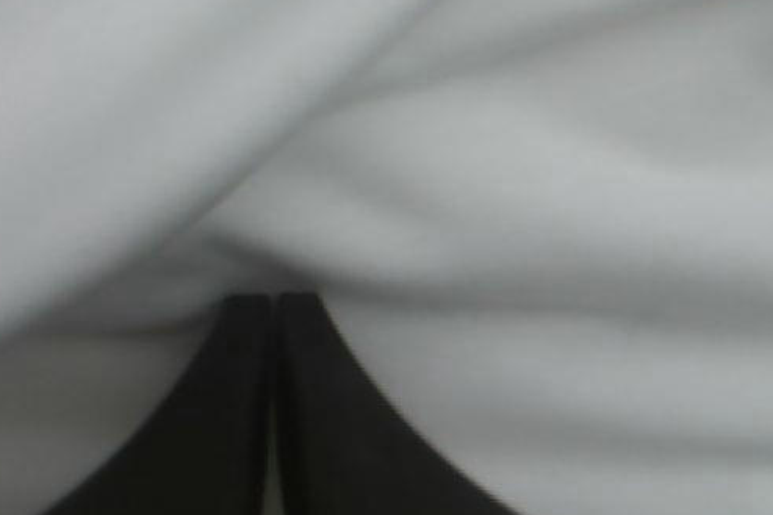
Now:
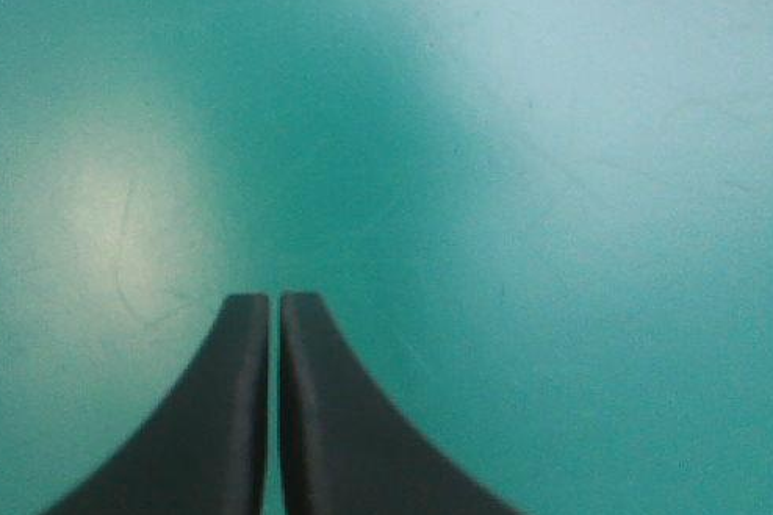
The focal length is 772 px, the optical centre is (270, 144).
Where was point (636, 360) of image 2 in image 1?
out of view
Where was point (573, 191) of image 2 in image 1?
out of view
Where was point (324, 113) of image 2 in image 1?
out of view
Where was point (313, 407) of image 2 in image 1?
on the gripper
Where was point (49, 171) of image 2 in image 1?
out of view
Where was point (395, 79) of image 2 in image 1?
out of view
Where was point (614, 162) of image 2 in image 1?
out of view
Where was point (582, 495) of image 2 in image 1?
out of view
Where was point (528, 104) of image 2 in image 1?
out of view
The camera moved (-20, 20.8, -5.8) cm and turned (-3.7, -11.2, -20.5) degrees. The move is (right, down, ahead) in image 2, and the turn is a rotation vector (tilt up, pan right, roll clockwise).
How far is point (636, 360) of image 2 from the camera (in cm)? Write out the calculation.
Match in image 1: out of view, so can't triangulate
Depth ≈ 23.4 cm
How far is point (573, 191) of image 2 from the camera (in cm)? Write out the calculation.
Match in image 1: out of view, so can't triangulate
Depth ≈ 23.1 cm
